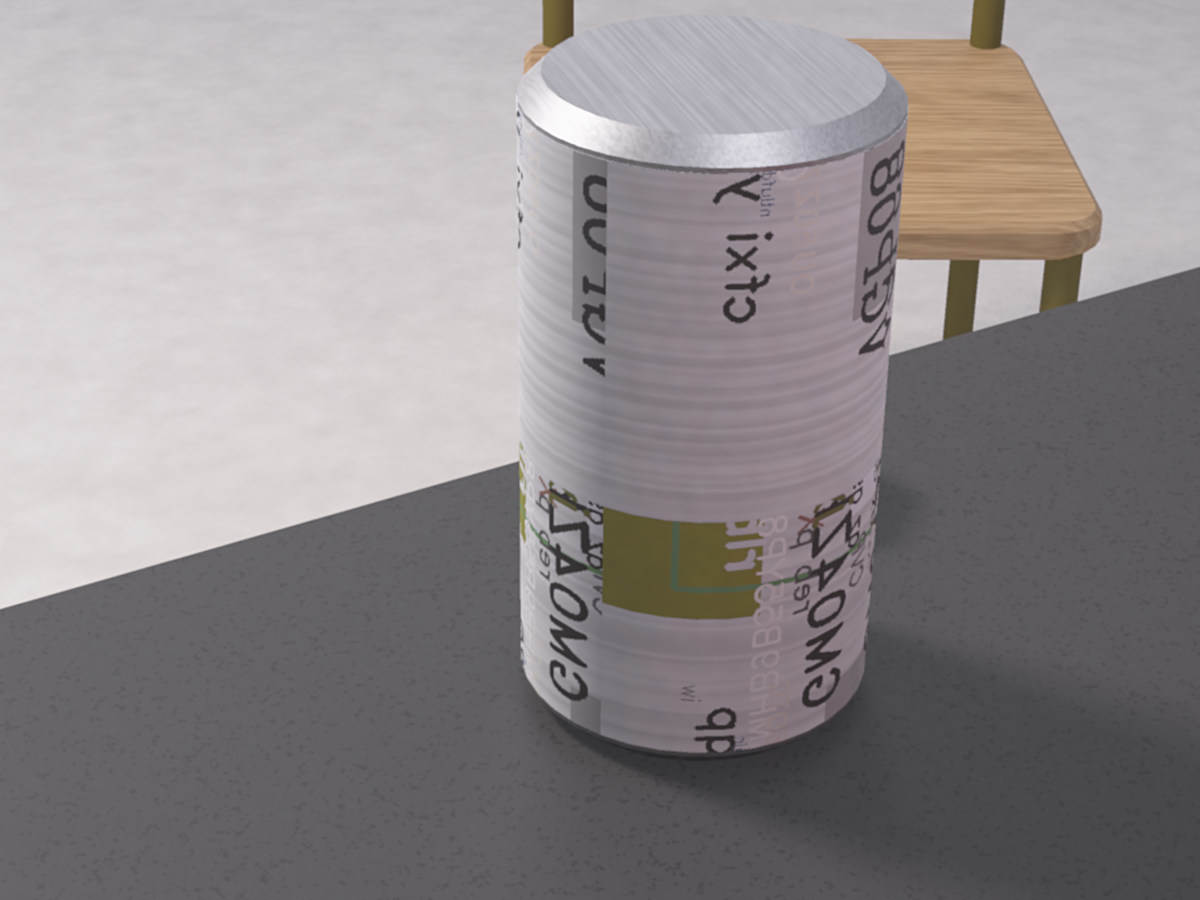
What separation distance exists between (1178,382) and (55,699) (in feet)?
0.908

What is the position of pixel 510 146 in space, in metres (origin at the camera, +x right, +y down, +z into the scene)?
(-0.118, -0.402, 3.066)

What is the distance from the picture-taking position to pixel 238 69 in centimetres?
331.2

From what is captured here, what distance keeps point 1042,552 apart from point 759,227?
149mm

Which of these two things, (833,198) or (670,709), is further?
(670,709)

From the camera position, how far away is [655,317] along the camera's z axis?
0.377 m

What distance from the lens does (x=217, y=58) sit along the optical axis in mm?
3351

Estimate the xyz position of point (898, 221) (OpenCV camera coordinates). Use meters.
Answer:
(0.051, -0.039, 0.394)

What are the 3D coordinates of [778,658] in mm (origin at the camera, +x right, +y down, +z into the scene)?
(32, 37, 411)

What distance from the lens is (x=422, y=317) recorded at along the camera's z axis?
2.614 m

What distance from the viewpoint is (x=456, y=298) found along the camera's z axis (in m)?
2.659

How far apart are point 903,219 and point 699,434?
4.466 feet

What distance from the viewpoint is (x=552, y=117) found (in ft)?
1.234

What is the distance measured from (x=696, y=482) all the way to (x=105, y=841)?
0.394ft

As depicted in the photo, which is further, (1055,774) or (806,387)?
(1055,774)

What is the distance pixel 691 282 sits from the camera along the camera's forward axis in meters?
0.372

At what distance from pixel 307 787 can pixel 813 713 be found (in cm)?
9.3

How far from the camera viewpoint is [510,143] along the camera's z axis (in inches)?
121.08

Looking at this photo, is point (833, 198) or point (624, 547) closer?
point (833, 198)

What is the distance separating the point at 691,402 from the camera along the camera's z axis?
0.383 metres
